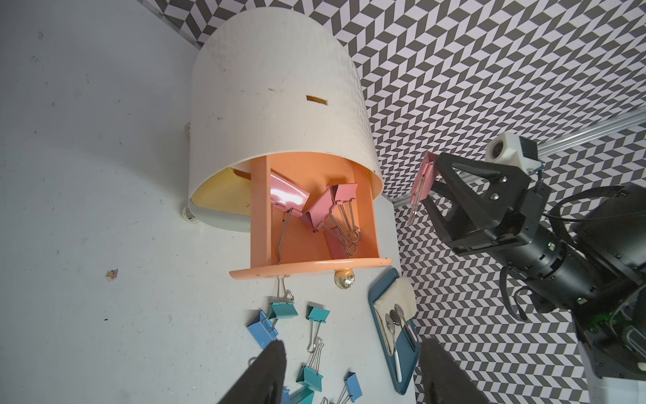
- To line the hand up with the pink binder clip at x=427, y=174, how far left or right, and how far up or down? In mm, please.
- right 96 millimeters / up 13 millimeters
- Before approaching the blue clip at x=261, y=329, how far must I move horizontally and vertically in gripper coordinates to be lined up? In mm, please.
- left 127 millimeters / down 221 millimeters
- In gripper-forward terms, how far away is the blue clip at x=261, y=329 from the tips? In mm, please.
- approx. 180 millimeters
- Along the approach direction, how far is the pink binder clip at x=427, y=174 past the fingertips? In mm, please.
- approx. 184 millimeters
